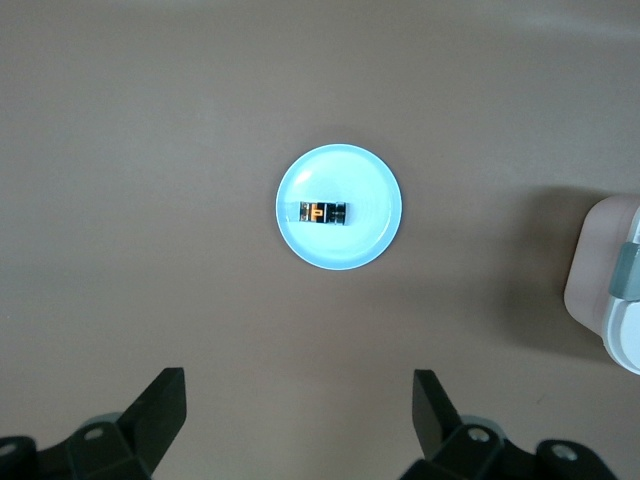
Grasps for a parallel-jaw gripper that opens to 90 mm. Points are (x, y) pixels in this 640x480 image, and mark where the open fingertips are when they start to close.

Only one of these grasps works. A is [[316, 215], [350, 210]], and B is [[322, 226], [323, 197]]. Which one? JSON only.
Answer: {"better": "B", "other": "finger_hits_object"}

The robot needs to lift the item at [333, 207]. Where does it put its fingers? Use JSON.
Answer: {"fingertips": [[322, 228], [323, 196]]}

